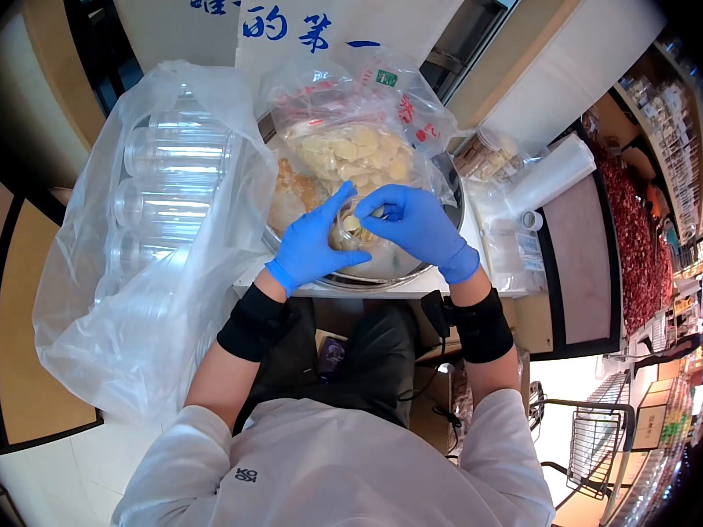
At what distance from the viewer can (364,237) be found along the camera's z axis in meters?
0.39

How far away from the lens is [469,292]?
1.009ft

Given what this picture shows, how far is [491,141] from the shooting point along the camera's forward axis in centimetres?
53.9

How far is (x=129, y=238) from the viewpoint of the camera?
1.022 feet

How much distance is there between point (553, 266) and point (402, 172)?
537 mm

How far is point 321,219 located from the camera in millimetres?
345

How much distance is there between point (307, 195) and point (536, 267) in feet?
2.11

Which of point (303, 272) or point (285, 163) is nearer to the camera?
point (303, 272)

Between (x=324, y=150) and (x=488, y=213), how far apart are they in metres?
0.45

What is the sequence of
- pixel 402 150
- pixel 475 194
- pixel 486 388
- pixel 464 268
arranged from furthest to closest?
1. pixel 475 194
2. pixel 402 150
3. pixel 486 388
4. pixel 464 268

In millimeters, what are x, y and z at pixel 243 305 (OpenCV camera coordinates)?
(-143, 56, 335)

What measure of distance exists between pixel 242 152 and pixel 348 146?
19.0cm

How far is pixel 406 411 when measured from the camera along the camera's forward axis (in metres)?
0.53

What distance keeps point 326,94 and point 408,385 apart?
2.246 ft

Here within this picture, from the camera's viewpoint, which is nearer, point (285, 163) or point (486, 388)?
point (486, 388)

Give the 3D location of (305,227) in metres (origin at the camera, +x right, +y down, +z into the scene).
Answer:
(-0.059, -0.046, 0.346)

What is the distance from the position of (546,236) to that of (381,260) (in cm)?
55.3

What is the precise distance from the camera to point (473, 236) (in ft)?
2.04

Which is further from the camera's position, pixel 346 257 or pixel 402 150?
pixel 402 150

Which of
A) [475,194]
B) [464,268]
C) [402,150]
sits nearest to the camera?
[464,268]

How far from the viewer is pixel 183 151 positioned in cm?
32.3

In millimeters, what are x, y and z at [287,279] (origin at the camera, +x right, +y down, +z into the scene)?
(-80, 20, 334)

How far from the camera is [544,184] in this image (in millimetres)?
574
